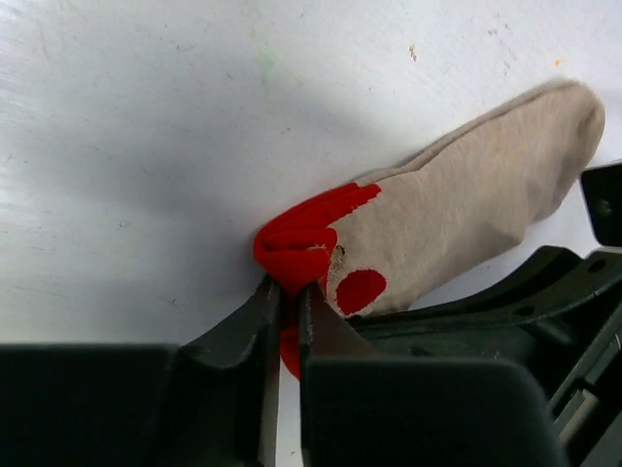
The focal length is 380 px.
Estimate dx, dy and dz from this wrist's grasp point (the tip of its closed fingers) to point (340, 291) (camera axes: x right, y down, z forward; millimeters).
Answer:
(19, 6, 11)

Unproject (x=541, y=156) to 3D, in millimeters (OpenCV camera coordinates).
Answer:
(130, -45, 211)

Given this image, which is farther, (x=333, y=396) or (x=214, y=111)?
(x=214, y=111)

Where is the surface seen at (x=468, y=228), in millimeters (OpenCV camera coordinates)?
(83, -4, 198)

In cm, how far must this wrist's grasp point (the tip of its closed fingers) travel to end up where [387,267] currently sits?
4.5

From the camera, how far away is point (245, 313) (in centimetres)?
9.9

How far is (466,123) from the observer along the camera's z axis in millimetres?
181

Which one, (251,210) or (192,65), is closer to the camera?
(192,65)

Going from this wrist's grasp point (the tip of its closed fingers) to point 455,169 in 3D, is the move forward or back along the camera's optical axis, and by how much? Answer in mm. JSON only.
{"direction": "forward", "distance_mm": 31}

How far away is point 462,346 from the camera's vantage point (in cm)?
15.2

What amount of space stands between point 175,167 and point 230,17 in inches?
1.87

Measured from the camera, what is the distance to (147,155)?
4.46 inches

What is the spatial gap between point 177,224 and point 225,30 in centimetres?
6.2

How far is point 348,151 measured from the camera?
0.495ft

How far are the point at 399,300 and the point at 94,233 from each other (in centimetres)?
13.1

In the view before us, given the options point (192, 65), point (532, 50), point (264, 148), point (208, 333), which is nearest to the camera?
point (208, 333)

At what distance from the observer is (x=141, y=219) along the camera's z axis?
0.391ft

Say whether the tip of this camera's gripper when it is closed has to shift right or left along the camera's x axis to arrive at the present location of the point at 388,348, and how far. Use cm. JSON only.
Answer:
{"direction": "right", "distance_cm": 3.8}

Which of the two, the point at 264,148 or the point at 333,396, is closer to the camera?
the point at 333,396

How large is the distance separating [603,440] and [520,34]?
17.4 cm

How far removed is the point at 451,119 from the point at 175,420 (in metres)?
0.175

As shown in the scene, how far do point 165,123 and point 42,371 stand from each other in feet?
0.311

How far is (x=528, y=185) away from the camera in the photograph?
212 mm

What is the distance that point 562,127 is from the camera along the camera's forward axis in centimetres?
21.3

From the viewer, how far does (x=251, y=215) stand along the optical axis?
0.455ft

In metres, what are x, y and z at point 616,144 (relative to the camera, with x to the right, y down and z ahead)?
(0.221, -0.066, 0.271)

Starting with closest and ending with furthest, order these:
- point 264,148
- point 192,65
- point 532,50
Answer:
point 192,65 < point 264,148 < point 532,50
